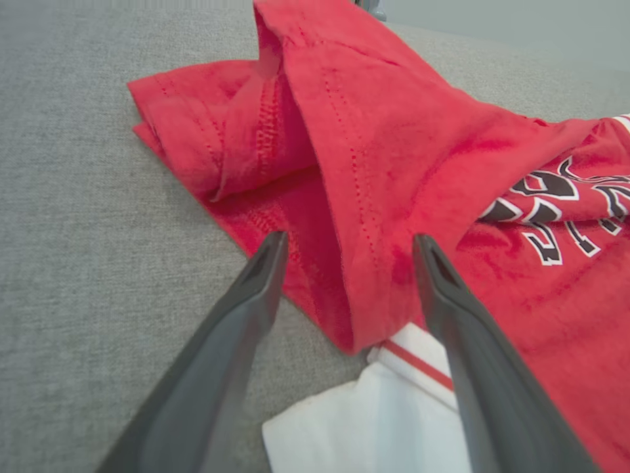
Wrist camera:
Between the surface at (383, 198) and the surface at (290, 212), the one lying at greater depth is the surface at (290, 212).
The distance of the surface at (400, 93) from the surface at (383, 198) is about 42 mm.
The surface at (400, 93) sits 114 mm from the camera.
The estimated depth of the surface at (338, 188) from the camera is 97 mm.
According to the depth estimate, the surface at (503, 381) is 60 mm from the camera.
